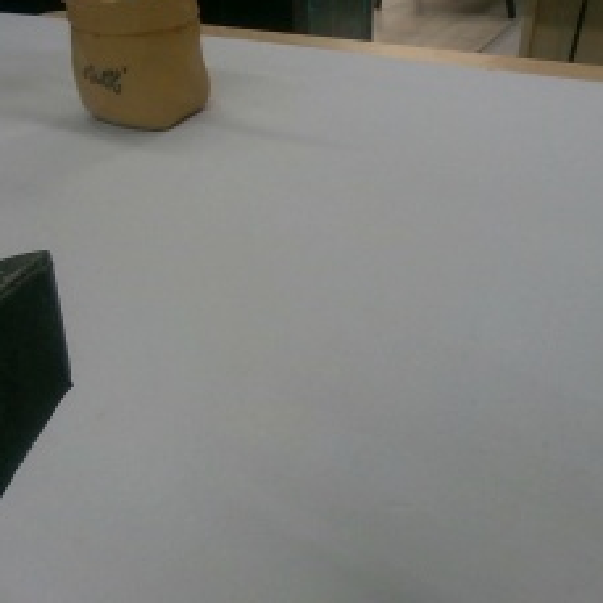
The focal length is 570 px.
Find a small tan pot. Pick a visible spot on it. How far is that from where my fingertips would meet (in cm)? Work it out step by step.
Where the fingertips would meet: pixel (344, 319), depth: about 11.2 cm
Small tan pot: pixel (143, 82), depth: about 34.1 cm
Ahead = object depth - fingertip depth = 34.1 - 11.2 = 22.9 cm
Right of the fingertips: about -10.2 cm
Down from the fingertips: about -12.8 cm
Total distance = sqrt(ahead^2 + right^2 + down^2) = sqrt(22.9^2 + (-10.2)^2 + (-12.8)^2) = 28.1 cm
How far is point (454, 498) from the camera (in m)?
0.15
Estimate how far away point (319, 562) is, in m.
0.14
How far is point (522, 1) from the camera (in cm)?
330.1
